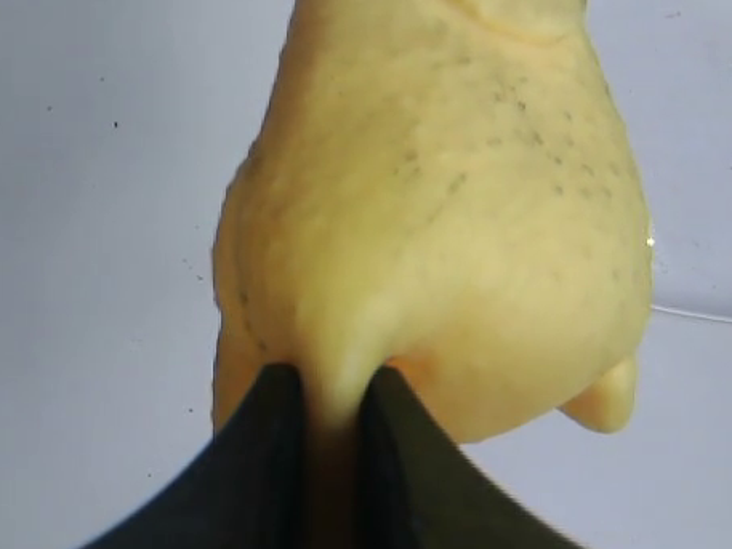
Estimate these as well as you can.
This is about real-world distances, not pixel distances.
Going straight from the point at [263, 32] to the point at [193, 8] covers 44mm.
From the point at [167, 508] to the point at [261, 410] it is 25mm.
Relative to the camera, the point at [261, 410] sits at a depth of 98mm.
